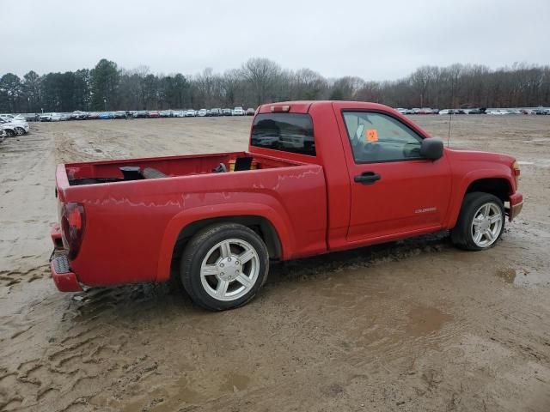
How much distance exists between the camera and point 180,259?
12.0 ft

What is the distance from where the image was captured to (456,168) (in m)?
4.74

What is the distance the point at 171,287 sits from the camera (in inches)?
168

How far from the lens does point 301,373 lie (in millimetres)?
2900

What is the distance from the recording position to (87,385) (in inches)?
111

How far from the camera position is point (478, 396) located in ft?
8.70

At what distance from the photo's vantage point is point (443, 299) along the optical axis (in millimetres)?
3912

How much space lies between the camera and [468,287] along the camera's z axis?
4.18 m

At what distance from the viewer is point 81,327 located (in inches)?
139

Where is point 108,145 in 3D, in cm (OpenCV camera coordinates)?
(-848, -309, 2164)

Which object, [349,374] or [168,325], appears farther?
[168,325]

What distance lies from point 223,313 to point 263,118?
2.52 metres

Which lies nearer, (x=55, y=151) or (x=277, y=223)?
(x=277, y=223)

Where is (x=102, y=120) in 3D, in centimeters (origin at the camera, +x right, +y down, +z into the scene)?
(-2847, -1413, 7012)

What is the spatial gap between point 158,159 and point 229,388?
3354 mm

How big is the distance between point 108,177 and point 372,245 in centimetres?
333

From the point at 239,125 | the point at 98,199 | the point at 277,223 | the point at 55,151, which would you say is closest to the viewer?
the point at 98,199

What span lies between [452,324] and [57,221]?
6.23 metres

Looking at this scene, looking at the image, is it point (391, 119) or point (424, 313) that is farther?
point (391, 119)

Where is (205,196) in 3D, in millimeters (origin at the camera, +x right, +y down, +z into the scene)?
(-574, -82, 3520)

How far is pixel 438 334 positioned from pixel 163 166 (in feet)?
12.2

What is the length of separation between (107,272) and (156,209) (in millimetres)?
631

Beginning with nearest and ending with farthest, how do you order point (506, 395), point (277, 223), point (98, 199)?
1. point (506, 395)
2. point (98, 199)
3. point (277, 223)
